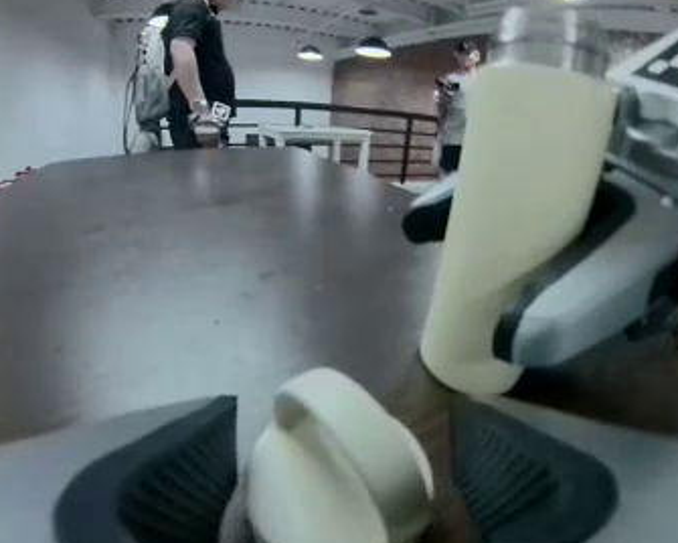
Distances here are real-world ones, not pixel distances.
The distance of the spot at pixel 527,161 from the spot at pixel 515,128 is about 1.3 cm.
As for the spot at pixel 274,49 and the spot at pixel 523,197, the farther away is the spot at pixel 274,49.
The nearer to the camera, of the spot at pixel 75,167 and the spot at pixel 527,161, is the spot at pixel 527,161.
